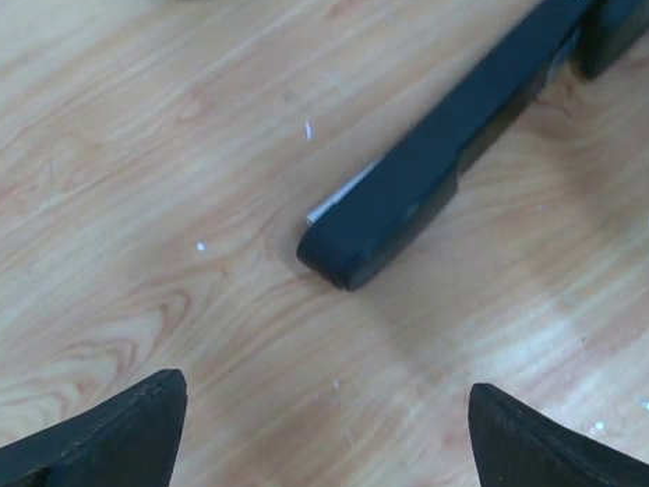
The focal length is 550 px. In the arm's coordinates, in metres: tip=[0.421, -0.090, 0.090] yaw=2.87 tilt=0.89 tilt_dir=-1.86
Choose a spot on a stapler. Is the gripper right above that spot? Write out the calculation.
Stapler: at (586, 23)
Going straight down, the gripper lands at: (321, 370)
Offset right in the image ≈ 0.097 m
Offset up in the image ≈ 0.135 m
Image right, in the arm's axes = (cos(yaw), sin(yaw)) = (cos(2.87), sin(2.87)) = (-0.963, 0.268)
Image up, in the arm's axes = (-sin(yaw), cos(yaw)) = (-0.268, -0.963)
Move = offset right × image right + offset up × image up = 0.097 × (-0.963, 0.268) + 0.135 × (-0.268, -0.963) = (-0.130, -0.104) m
Target = tip + move = (0.421, -0.090) + (-0.130, -0.104) = (0.291, -0.194) m
Distance to move = √((-0.130)² + (-0.104)²) = 0.166 m
Lined up (within 0.02 m)? 0.166 ≥ 0.02, so no
